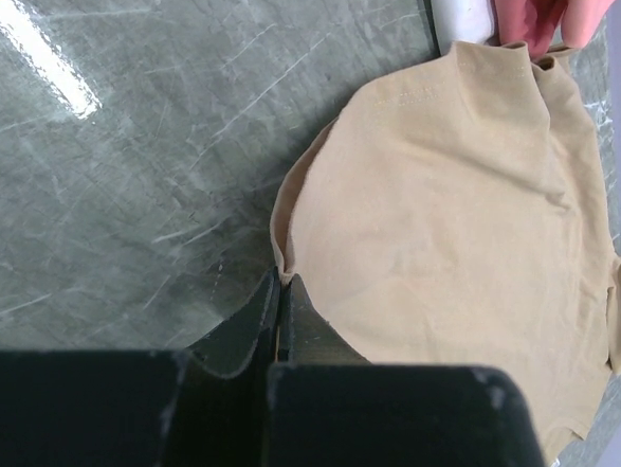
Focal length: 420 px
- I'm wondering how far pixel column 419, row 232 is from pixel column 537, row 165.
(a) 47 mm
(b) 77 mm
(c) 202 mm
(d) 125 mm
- d
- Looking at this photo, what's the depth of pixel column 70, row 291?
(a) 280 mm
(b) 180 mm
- b
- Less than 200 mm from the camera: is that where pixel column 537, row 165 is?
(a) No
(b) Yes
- a
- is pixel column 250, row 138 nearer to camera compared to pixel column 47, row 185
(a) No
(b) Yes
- a
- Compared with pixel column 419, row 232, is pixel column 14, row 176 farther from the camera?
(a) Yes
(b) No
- b
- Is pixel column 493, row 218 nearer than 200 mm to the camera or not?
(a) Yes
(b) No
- b
